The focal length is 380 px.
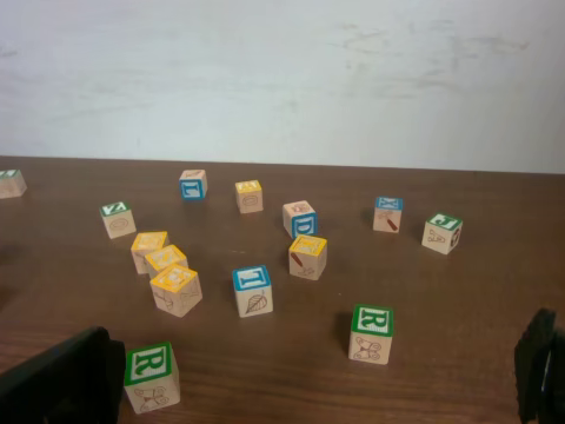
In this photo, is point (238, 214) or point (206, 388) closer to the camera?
point (206, 388)

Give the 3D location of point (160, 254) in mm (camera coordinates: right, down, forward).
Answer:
(-116, 41, 370)

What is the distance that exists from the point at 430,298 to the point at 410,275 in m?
0.04

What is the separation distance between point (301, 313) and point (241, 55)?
394 mm

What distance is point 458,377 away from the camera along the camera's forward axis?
0.902 feet

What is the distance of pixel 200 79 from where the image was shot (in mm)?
584

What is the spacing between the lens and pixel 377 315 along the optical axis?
0.29 metres

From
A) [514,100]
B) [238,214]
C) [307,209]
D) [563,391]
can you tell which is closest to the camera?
[563,391]

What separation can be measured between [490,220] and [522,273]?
10.3 cm

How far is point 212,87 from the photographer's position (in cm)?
58.7

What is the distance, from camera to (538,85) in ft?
1.70

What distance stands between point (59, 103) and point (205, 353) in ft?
1.75

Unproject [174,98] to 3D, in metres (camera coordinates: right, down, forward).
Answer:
(-0.168, -0.178, 0.605)

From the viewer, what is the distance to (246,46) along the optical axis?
550 mm

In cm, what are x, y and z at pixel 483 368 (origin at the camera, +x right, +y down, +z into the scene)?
(15.2, 11.8, 28.1)

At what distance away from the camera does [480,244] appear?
1.375 ft

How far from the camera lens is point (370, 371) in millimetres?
284

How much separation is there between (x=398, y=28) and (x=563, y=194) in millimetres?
326

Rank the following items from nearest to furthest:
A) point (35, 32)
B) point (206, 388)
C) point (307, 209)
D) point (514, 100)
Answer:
1. point (206, 388)
2. point (307, 209)
3. point (514, 100)
4. point (35, 32)

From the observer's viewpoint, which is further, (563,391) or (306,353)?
(306,353)

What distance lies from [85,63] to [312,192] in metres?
0.40

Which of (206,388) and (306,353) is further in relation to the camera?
(306,353)

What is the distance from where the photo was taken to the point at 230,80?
57.8cm
